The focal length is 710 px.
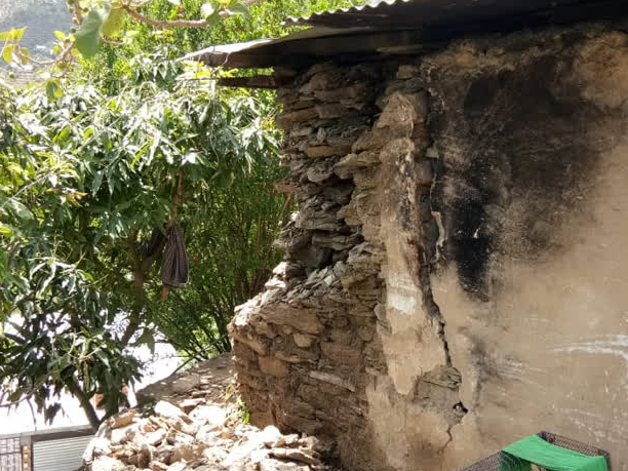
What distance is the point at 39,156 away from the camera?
15.7 feet

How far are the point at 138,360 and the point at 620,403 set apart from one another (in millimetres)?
4144

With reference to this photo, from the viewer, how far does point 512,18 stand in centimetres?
320

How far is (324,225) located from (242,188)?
387 centimetres

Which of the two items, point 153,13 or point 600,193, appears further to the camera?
point 153,13

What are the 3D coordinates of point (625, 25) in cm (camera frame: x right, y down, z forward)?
(124, -84, 288)

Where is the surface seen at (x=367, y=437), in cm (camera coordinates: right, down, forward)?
(30, 113, 400)

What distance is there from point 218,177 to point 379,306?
309 cm

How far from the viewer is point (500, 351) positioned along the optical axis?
338cm

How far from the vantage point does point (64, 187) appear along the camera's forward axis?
204 inches

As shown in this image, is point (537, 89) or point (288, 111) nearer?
point (537, 89)

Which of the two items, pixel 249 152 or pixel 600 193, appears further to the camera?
pixel 249 152

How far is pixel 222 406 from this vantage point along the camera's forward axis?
541 centimetres

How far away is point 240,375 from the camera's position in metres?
4.88

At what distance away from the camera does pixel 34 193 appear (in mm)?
4752

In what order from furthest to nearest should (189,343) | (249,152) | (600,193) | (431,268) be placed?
(189,343), (249,152), (431,268), (600,193)

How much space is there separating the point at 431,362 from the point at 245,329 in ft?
4.68

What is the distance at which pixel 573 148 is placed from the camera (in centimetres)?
305

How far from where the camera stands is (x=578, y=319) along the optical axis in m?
3.11

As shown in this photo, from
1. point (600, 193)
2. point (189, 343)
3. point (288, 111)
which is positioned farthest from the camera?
point (189, 343)

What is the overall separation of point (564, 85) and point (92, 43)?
195cm

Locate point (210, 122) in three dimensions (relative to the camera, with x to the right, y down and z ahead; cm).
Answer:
(-88, -97, 612)

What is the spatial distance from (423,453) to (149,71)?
15.5ft
